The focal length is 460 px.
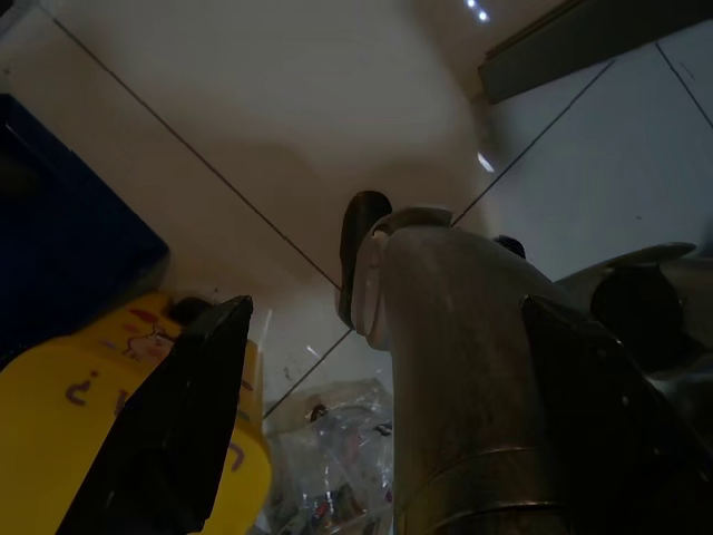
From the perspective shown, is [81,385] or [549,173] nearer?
[81,385]

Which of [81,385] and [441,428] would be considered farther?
[81,385]

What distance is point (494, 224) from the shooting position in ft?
2.134

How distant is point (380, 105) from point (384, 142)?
0.049m

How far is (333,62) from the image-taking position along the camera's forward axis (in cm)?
60.9

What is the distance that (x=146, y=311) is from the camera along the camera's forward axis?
529 millimetres

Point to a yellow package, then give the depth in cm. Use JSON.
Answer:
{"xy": [67, 412], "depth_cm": 33.7}

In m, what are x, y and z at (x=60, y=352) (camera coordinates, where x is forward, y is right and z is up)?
(0.349, -0.235, -0.068)

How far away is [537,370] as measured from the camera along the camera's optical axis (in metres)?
0.102

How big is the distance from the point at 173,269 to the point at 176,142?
17.0 cm

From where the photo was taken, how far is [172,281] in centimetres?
61.7

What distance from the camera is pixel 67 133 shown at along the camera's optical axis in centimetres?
57.5

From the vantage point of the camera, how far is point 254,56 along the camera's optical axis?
1.964ft

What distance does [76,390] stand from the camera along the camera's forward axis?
34.4 centimetres

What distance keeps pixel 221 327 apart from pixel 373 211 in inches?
20.63

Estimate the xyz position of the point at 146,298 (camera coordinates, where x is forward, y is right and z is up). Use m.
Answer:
(0.576, -0.277, -0.042)

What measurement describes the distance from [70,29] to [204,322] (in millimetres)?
638

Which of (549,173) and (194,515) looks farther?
(549,173)
